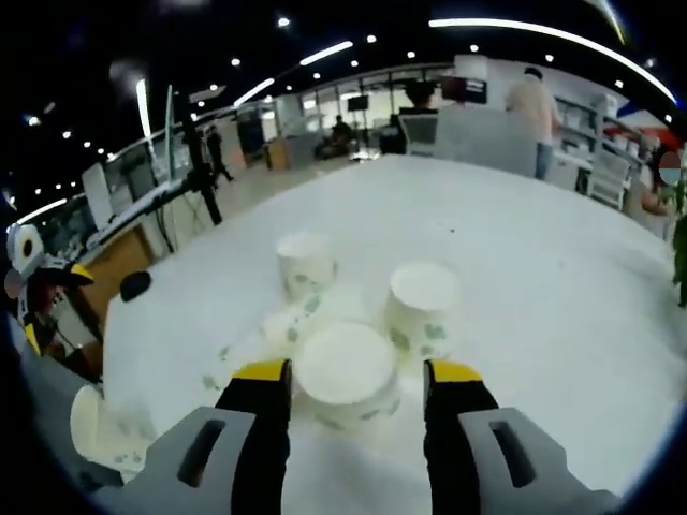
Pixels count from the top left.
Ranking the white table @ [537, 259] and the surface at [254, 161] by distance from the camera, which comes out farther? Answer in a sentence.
Checking the white table @ [537, 259] against the surface at [254, 161], the farther from the camera turns out to be the surface at [254, 161].
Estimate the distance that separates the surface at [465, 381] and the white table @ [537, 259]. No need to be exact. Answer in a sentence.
In the real scene, the surface at [465, 381] and the white table @ [537, 259] are separated by 30 cm, point to point.
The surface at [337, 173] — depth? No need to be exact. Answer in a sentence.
Relative to the camera, the surface at [337, 173] sits at a depth of 77 cm.
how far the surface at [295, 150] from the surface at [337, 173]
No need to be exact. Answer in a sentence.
The vector from the surface at [295, 150] to the surface at [337, 173] has a length of 426 cm.
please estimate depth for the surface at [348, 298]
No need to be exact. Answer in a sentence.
Seen from the camera, the surface at [348, 298] lies at a depth of 17 cm.
